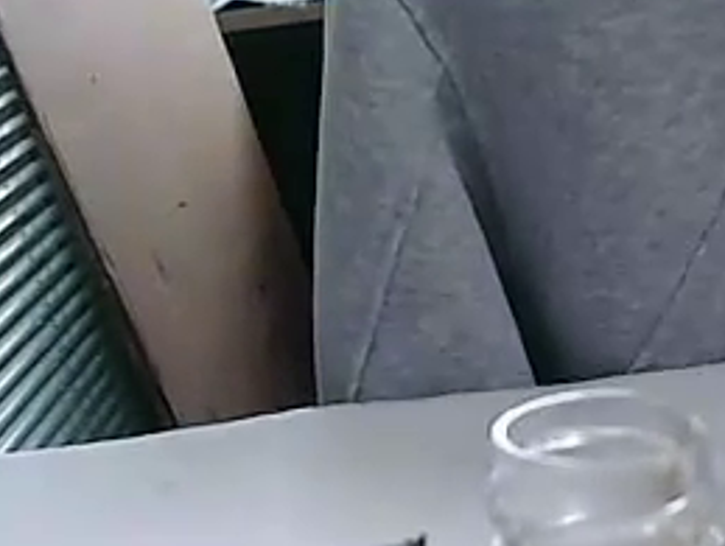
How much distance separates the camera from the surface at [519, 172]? 47.4cm
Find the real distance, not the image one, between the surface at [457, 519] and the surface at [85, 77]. 87.8cm
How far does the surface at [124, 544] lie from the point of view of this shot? 45.2cm
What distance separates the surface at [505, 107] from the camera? 46.1cm
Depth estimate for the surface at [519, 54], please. 44.8cm
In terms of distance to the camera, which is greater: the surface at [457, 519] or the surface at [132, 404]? the surface at [132, 404]
